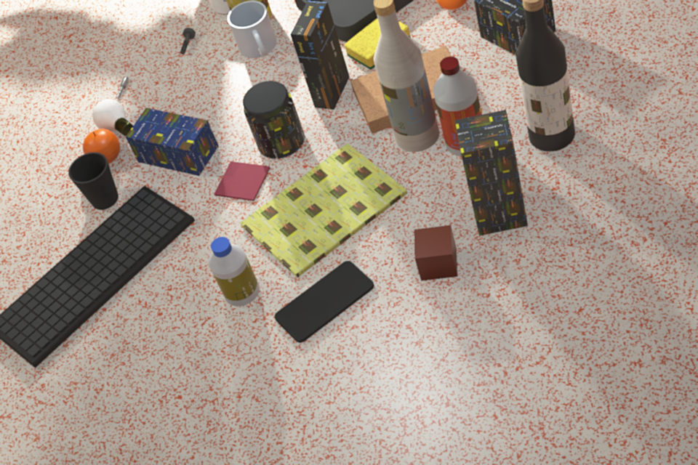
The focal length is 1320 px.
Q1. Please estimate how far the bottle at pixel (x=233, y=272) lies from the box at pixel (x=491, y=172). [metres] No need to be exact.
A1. 0.4 metres

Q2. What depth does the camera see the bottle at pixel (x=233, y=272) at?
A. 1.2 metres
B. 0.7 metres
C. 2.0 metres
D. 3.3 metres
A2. C.

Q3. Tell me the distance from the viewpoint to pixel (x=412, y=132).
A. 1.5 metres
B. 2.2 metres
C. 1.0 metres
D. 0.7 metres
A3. B.

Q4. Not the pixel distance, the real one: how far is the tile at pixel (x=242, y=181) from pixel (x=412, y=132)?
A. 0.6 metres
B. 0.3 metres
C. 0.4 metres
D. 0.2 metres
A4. B.

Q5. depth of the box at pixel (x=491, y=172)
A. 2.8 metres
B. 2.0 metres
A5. B.

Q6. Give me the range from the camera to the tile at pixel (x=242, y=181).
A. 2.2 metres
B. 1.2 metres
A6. A.

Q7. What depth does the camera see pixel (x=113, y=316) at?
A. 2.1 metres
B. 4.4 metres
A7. A.

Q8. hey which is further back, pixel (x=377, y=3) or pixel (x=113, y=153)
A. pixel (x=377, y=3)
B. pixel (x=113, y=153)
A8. B.

